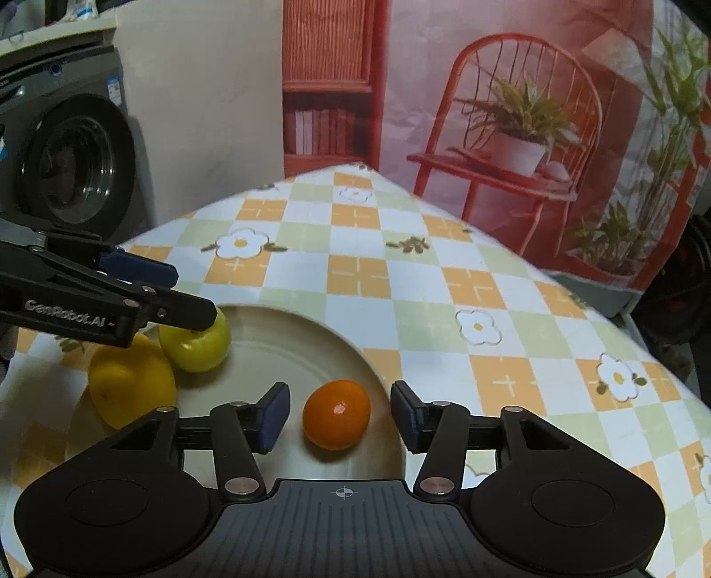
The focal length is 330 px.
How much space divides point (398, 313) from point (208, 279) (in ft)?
0.55

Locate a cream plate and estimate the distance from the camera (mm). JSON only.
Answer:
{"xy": [285, 338], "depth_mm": 219}

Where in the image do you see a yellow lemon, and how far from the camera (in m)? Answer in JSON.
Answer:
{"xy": [131, 387], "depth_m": 0.146}

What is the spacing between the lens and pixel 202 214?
36.6 centimetres

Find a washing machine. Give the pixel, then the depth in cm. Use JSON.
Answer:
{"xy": [76, 165], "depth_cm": 75.3}

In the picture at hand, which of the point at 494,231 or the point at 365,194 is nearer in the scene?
the point at 365,194

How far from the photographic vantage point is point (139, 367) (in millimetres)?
152

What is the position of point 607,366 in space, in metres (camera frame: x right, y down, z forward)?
(0.253, 0.053, 0.235)

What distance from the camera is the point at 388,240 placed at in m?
0.34

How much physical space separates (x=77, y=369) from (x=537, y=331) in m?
0.40

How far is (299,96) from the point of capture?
0.58m

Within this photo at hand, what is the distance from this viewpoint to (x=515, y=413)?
0.280 feet

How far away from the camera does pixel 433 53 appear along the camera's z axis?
493 millimetres

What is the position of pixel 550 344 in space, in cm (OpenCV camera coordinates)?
(18.7, 3.0, 25.1)

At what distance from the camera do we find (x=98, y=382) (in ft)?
0.47

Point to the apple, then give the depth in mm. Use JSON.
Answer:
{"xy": [200, 349], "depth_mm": 181}

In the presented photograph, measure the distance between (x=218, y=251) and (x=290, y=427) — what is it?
203mm

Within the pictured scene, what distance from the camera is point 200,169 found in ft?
3.34

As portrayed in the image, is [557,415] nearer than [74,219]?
Yes

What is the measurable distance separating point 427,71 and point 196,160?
2.697ft

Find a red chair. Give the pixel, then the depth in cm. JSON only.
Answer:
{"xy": [489, 168], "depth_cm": 65.6}

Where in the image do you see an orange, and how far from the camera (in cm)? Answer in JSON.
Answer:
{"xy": [337, 420], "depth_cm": 16.1}

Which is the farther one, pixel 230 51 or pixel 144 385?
pixel 230 51
